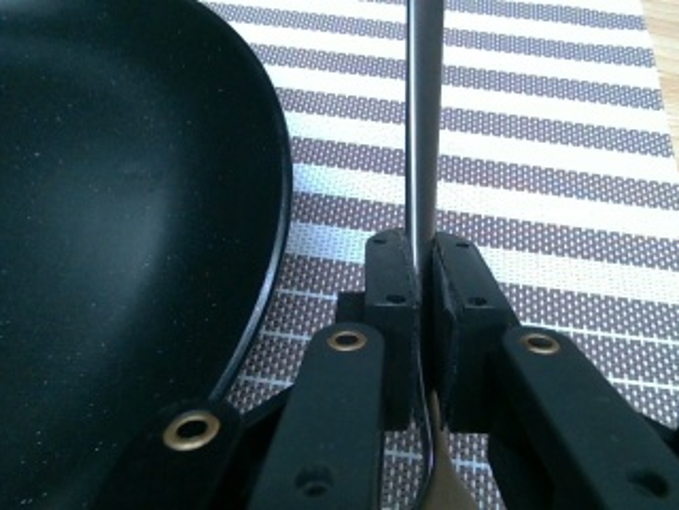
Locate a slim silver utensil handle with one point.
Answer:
(421, 117)

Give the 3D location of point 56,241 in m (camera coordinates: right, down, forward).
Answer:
(-0.078, -0.004, 0.134)

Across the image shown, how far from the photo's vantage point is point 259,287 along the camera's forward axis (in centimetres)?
10.5

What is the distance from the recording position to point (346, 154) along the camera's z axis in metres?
0.155

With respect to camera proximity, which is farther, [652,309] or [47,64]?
[47,64]

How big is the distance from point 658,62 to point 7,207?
233mm

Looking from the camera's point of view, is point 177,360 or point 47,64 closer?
point 177,360

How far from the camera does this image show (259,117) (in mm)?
131

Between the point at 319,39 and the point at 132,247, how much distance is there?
11.0cm

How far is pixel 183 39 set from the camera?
0.152m

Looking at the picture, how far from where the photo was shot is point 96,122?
6.03 inches

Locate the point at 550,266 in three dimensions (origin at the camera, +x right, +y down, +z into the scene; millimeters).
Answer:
(63, 3, 132)

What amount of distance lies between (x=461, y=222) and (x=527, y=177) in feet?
0.097

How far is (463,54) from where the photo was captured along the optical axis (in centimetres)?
17.7

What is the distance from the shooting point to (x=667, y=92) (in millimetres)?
165

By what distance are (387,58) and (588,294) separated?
114 mm

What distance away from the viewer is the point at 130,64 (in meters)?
0.159

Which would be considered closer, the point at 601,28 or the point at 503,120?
the point at 503,120
